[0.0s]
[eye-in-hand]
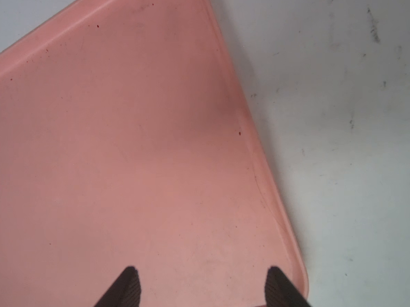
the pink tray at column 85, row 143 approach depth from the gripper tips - 123 millimeters
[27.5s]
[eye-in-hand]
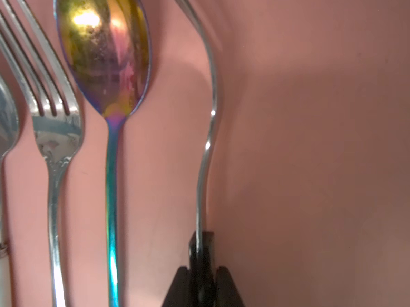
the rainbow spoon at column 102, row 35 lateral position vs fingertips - left by 37 millimeters
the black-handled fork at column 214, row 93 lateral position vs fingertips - right by 5 millimeters
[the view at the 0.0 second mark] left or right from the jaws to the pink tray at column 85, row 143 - left
